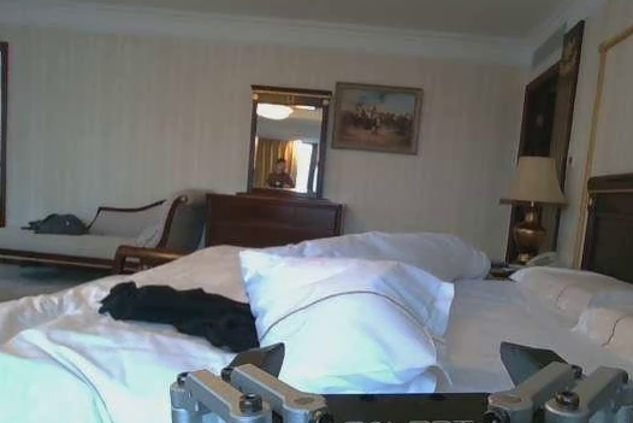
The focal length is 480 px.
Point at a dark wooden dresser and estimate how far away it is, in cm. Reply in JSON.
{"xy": [249, 219], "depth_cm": 382.7}
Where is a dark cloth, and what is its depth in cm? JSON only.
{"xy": [209, 324], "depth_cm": 102.5}
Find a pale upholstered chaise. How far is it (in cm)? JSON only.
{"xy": [169, 224], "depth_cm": 359.5}
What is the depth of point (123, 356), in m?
0.904
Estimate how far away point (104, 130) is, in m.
4.189
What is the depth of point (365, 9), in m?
3.682
